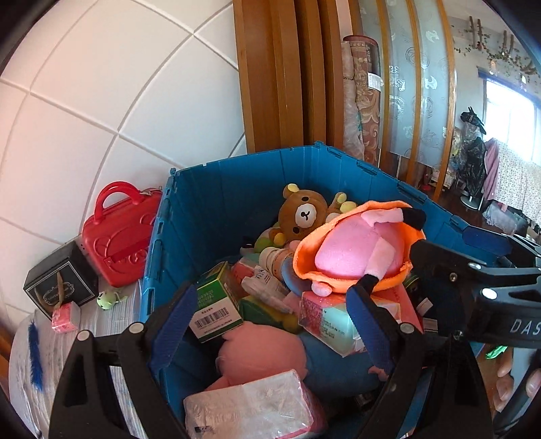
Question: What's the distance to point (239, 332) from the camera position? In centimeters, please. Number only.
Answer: 17.2

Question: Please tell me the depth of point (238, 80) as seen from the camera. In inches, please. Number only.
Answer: 24.1

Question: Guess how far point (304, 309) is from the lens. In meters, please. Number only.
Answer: 0.193

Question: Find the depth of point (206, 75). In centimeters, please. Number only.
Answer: 53.4

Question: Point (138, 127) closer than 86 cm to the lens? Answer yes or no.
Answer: yes

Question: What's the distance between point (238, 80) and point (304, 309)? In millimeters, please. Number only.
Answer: 763

